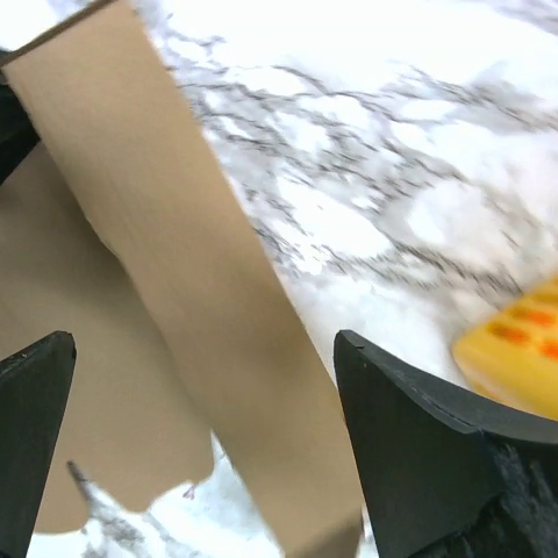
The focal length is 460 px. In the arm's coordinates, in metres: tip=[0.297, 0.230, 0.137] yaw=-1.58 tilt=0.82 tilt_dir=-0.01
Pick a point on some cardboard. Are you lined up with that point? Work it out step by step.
Cardboard: pixel (109, 115)
Spot straight below the gripper: (204, 331)
Error right in the picture ≈ -0.032 m
Error up in the picture ≈ 0.078 m
Picture right, in the arm's axes = (cos(yaw), sin(yaw)) = (cos(-1.58), sin(-1.58)) = (-0.009, -1.000)
Picture up, in the arm's axes = (-sin(yaw), cos(yaw)) = (1.000, -0.009)
Move = error right × picture right + error up × picture up = -0.032 × (-0.009, -1.000) + 0.078 × (1.000, -0.009) = (0.078, 0.031) m
Goal = tip + move = (0.297, 0.230) + (0.078, 0.031) = (0.375, 0.261) m
Distance to move = √(0.078² + 0.031²) = 0.084 m
Lined up (within 0.02 m)? 0.084 ≥ 0.02, so no
